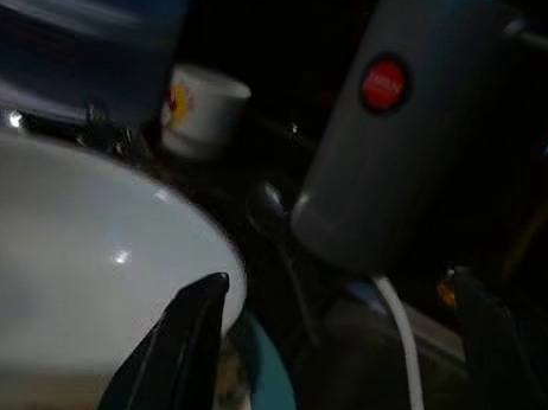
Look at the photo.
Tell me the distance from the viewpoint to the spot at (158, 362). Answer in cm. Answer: 7.6 centimetres.
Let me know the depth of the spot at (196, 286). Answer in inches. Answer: 3.8 inches.
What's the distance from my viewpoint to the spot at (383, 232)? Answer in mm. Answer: Depth: 404 millimetres.
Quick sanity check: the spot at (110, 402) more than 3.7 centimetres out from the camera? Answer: yep
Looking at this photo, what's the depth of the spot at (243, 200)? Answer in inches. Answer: I'd estimate 18.2 inches.
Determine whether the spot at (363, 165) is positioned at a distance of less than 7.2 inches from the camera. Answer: nope
